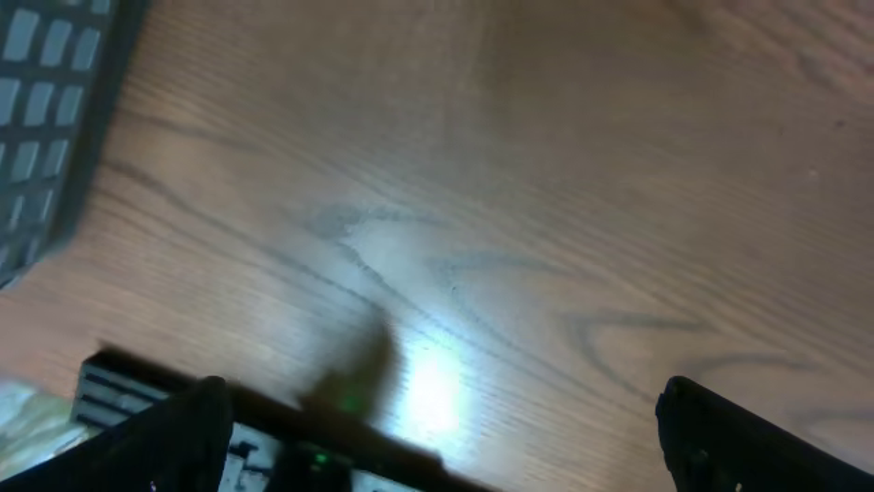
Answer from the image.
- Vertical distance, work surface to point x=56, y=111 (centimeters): 5.4
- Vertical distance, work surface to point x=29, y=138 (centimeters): 6.9
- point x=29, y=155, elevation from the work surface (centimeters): 6.6
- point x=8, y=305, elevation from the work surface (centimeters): 0.0
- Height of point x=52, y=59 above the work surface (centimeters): 6.8
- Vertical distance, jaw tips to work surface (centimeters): 24.1
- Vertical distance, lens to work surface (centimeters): 32.7
